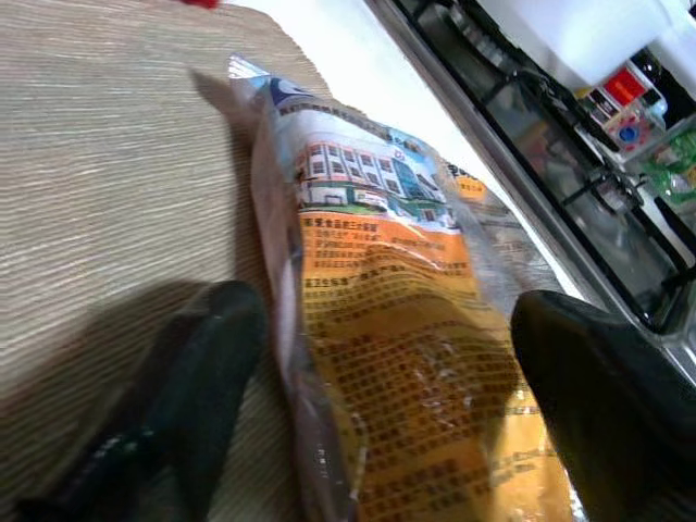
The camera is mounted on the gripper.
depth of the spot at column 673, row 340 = 10.3 inches
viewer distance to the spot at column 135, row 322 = 3.7 inches
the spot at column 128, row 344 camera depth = 3.6 inches
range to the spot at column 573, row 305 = 3.3 inches
